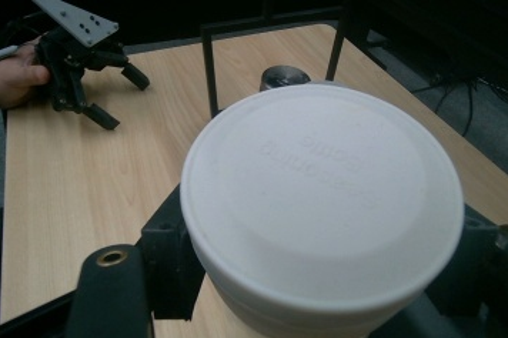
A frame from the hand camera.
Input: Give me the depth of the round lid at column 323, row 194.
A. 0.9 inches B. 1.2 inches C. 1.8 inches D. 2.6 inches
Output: D
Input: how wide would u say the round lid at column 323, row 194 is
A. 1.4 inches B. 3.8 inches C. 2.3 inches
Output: C
